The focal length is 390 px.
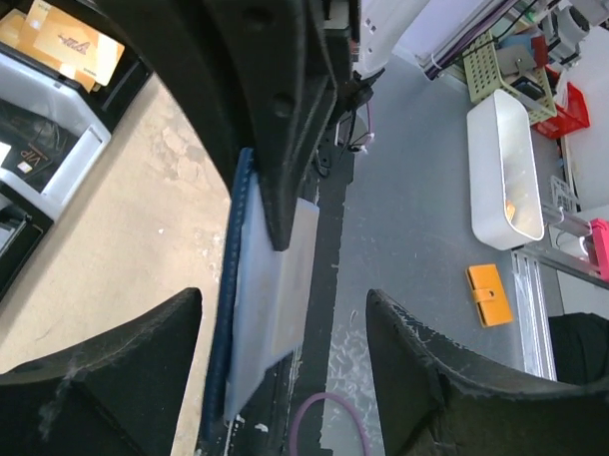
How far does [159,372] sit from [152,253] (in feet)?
1.259

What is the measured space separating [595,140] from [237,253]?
132.66 inches

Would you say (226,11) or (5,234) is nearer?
(226,11)

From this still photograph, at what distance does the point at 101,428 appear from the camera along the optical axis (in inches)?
2.86

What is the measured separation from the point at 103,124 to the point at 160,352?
0.419 meters

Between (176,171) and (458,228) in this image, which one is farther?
(458,228)

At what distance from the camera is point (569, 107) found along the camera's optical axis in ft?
9.168

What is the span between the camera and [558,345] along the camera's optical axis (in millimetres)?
989

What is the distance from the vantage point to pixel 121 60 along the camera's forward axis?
482mm

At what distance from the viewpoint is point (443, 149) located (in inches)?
31.17

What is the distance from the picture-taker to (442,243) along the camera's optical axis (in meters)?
0.690

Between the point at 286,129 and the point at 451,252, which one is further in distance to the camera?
the point at 451,252

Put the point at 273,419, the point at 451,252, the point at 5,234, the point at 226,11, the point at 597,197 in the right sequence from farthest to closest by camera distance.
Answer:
the point at 597,197 > the point at 451,252 > the point at 273,419 > the point at 5,234 > the point at 226,11

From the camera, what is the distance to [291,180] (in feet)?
0.543

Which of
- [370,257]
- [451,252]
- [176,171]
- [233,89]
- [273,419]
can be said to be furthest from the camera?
[451,252]

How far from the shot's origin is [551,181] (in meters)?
2.656

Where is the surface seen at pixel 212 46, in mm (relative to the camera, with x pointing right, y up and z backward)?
(-26, 50, -108)

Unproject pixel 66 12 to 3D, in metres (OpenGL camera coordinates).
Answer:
(-0.280, 0.253, -0.456)

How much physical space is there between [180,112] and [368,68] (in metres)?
0.264

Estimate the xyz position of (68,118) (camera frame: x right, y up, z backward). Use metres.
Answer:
(-0.262, 0.122, -0.429)

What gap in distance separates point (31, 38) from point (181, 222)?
0.883 ft

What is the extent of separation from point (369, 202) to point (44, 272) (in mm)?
458

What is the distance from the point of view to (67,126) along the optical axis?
439mm
